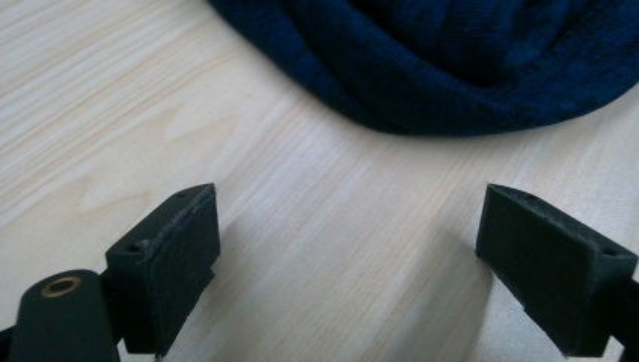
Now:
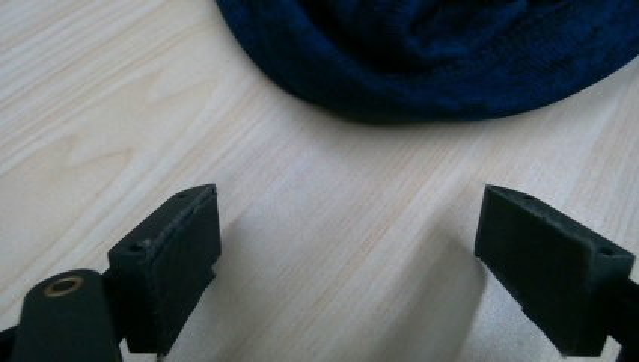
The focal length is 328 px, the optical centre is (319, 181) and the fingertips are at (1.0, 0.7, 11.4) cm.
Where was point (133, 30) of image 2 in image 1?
[150, 64]
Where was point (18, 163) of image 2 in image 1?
[28, 208]
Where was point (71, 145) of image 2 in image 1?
[85, 188]
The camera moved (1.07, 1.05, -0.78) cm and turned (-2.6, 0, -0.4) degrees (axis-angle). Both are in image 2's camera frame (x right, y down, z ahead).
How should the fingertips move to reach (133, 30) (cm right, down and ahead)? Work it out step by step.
Match in image 1: (150, 64)
Lens distortion: small
With the camera's turn undone = (150, 64) rotated by (2.6, 0, 0.4) degrees = (148, 46)
Disparity in y = 46 − 30 = 16 px
Pixels from centre = 46 − 181 = -135 px
Depth = (focal length × move down − pixels from centre × move ahead) ÷ disparity = (328 × 1.05 − (-135) × (-0.78)) ÷ 16 = (344.4 − 105.3) ÷ 16 = 239.1 ÷ 16 = 14.9 cm
Right of the camera ≈ -8.6 cm
Down from the camera ≈ -6.9 cm
Offset = (right, down, depth) − fingertips = (-8.6, -6.9, 14.9) − (1.0, 0.7, 11.4) = (-9.6, -7.6, 3.5) cm
Between the fingers? no
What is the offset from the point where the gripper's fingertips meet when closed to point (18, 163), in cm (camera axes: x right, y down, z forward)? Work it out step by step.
Match in image 1: (28, 208)
Lens distortion: small
With the camera's turn undone = (28, 208) rotated by (2.6, 0, 0.4) degrees = (29, 191)
Disparity in y = 191 − 163 = 28 px
Pixels from centre = 191 − 181 = 10 px
Depth = (focal length × move down − pixels from centre × move ahead) ÷ disparity = (328 × 1.05 − 10 × (-0.78)) ÷ 28 = (344.4 − (-7.8)) ÷ 28 = 352.2 ÷ 28 = 12.6 cm
Right of the camera = (x − centre x) × depth ÷ focal length = (18 − 319) × 12.6 ÷ 328 = -11.6 cm
Down from the camera = (y − centre y) × depth ÷ focal length = (163 − 181) × 12.6 ÷ 328 = -0.7 cm
Offset = (right, down, depth) − fingertips = (-11.6, -0.7, 12.6) − (1.0, 0.7, 11.4) = (-12.6, -1.4, 1.2) cm
Between the fingers? no
